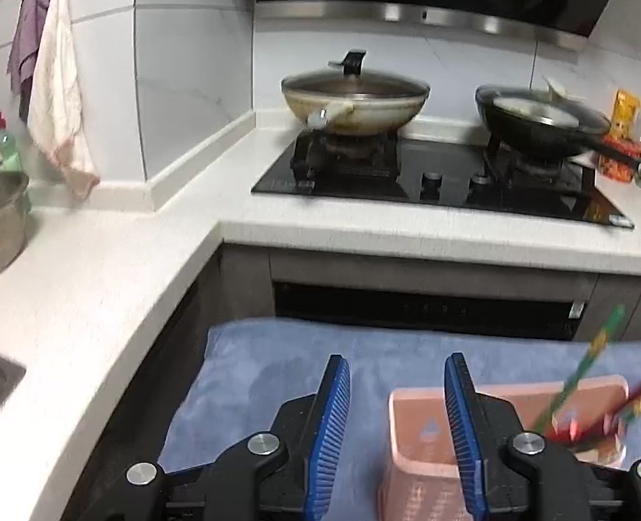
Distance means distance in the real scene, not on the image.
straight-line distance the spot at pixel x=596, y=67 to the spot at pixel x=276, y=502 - 129 cm
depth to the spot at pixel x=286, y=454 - 8 cm
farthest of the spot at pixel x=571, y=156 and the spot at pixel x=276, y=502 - the spot at pixel x=571, y=156
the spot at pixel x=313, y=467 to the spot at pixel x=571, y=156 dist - 89 cm
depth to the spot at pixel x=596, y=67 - 90 cm
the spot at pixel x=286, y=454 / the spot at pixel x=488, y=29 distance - 111 cm
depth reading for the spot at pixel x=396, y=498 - 25 cm
